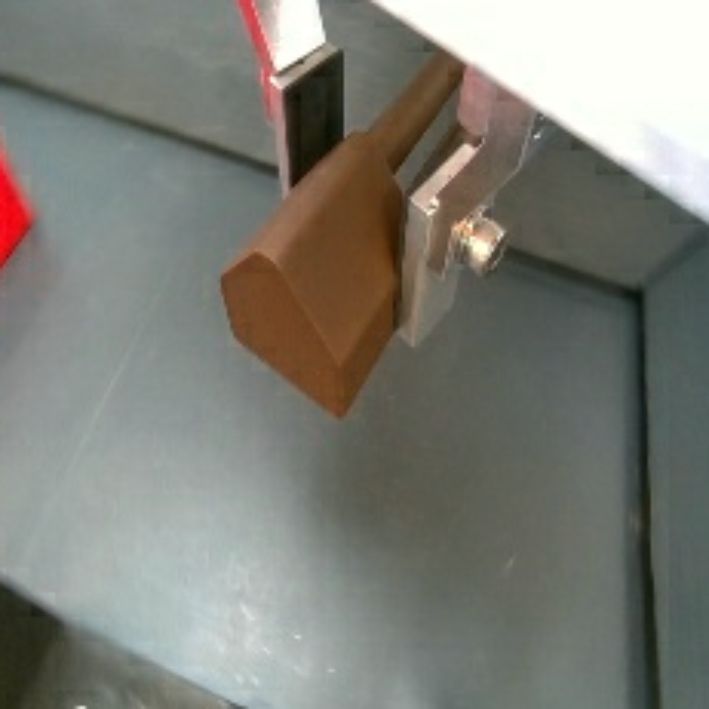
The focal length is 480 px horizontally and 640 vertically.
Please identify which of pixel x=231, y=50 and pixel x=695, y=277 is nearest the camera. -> pixel x=695, y=277
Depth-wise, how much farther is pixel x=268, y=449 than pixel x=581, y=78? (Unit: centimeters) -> around 15.9cm
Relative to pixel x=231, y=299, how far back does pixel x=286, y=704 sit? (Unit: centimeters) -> around 4.9cm
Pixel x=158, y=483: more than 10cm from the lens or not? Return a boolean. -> true
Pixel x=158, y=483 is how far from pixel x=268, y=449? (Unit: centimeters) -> around 5.0cm
